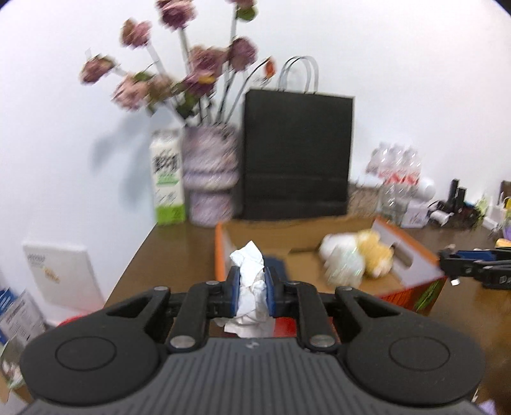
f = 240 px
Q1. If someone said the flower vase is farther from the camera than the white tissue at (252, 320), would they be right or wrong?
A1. right

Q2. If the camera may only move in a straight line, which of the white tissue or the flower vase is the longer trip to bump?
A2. the flower vase

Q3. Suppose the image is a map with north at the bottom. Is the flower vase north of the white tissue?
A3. no

